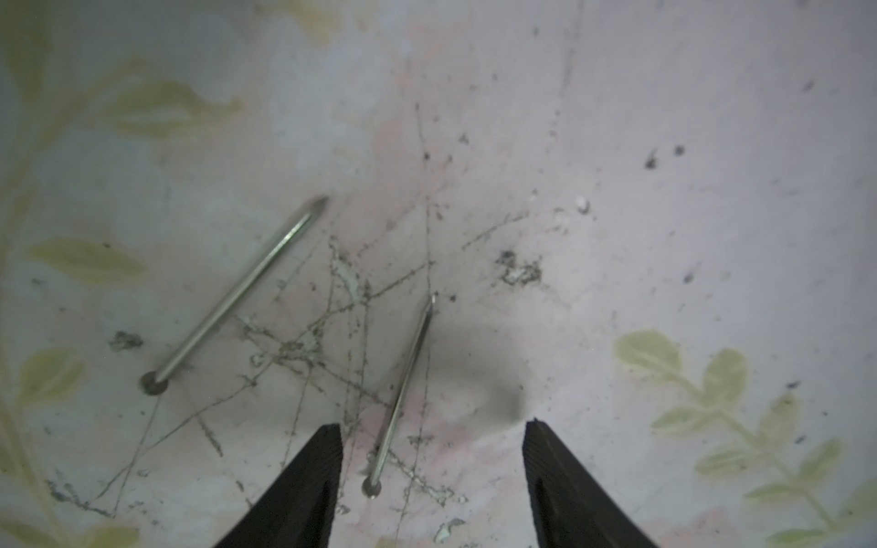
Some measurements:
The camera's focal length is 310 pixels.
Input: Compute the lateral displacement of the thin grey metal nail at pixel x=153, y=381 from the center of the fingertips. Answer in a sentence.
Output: It's 3.2 in left.
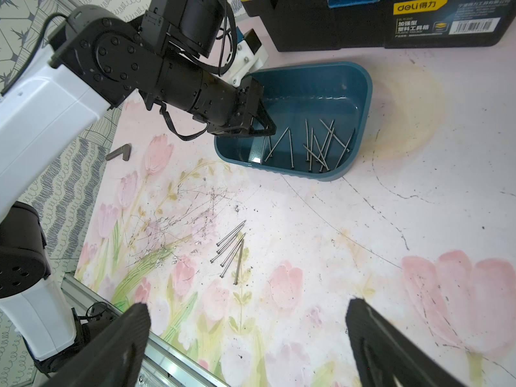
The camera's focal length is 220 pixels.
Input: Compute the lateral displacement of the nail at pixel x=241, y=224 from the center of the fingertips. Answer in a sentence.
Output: It's 0.5 in left.
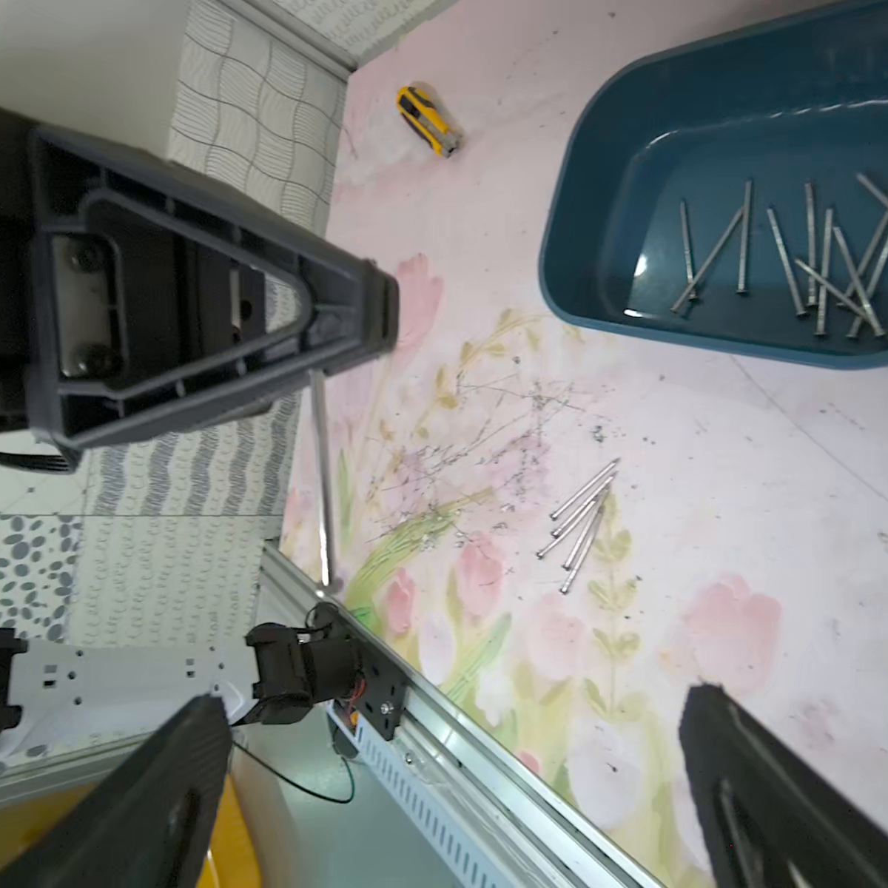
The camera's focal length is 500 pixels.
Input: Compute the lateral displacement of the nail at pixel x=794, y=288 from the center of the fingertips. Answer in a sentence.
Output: It's 8.1 in right.
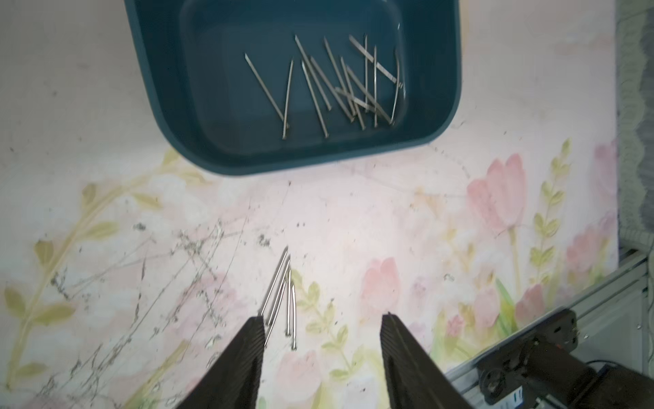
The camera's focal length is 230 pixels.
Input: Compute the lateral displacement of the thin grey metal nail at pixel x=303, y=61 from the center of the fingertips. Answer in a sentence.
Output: It's 0.7 in left.
